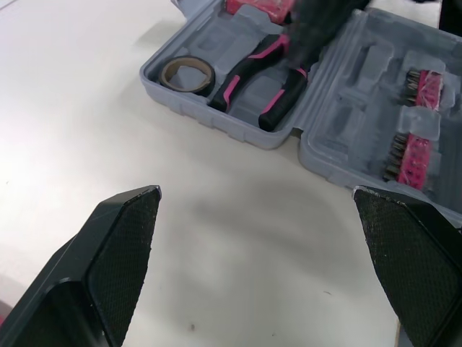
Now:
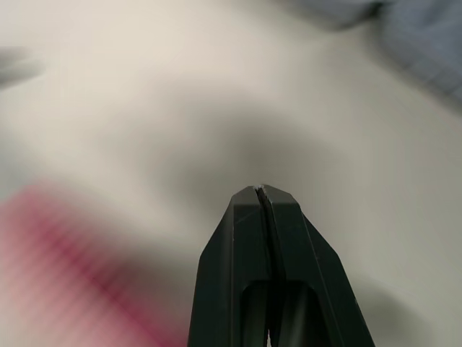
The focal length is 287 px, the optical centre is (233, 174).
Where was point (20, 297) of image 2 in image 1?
out of view
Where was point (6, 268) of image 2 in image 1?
out of view
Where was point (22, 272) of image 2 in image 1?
out of view
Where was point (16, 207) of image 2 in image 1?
out of view
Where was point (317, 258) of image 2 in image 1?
on the gripper
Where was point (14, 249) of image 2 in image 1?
out of view
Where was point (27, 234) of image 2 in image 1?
out of view
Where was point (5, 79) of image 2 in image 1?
out of view
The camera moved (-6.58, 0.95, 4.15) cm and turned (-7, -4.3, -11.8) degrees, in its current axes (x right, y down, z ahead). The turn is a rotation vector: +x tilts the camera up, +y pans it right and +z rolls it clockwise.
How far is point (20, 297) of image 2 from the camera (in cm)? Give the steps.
Match in image 1: out of view, so can't triangulate
Estimated depth ~ 10.4 cm
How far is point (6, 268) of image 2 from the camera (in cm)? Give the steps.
Match in image 1: out of view, so can't triangulate
Estimated depth ~ 10.7 cm
